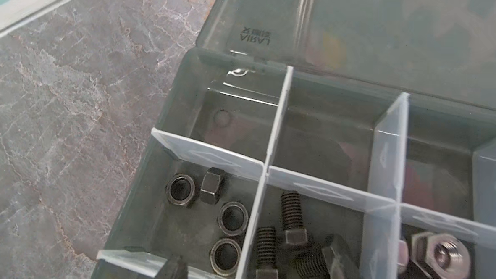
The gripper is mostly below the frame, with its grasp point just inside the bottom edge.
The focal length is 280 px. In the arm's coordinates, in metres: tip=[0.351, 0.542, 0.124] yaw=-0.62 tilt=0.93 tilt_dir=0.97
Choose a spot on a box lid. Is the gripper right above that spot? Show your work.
Box lid: at (430, 3)
Where the gripper would land: (259, 270)
Offset right in the picture ≈ 0.165 m
Offset up in the picture ≈ 0.211 m
Picture right, in the arm's axes = (cos(yaw), sin(yaw)) = (cos(-0.62), sin(-0.62)) = (0.814, -0.581)
Picture up, in the arm's axes = (-sin(yaw), cos(yaw)) = (0.581, 0.814)
Move = offset right × picture right + offset up × picture up = 0.165 × (0.814, -0.581) + 0.211 × (0.581, 0.814) = (0.257, 0.076) m
Target = tip + move = (0.351, 0.542) + (0.257, 0.076) = (0.608, 0.618) m
Distance to move = √(0.257² + 0.076²) = 0.268 m
Lined up (within 0.02 m)? 0.268 ≥ 0.02, so no
